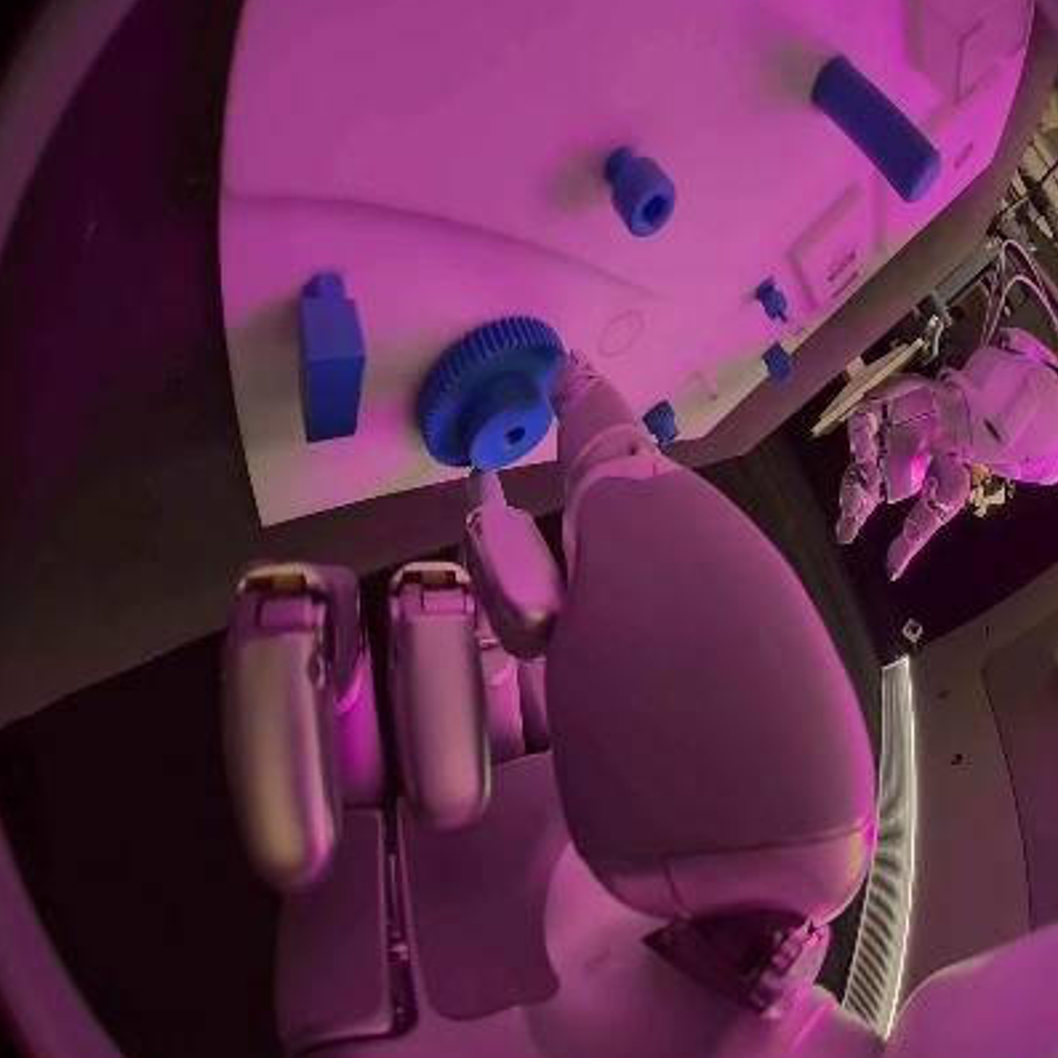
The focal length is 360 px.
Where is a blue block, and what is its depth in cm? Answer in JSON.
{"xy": [334, 355], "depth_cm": 6.1}
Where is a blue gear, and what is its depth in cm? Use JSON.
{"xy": [483, 406], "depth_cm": 12.1}
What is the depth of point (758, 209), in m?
0.119
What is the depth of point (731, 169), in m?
0.096
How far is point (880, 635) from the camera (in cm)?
235.5
